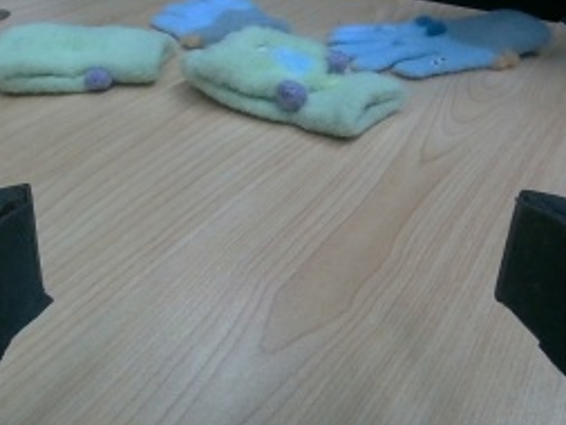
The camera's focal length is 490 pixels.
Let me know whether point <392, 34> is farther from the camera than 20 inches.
No.
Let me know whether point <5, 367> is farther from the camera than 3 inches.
Yes.
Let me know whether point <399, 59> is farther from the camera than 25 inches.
No.
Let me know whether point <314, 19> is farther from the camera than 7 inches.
Yes.
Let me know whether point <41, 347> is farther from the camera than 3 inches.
Yes.
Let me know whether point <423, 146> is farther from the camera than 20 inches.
No.
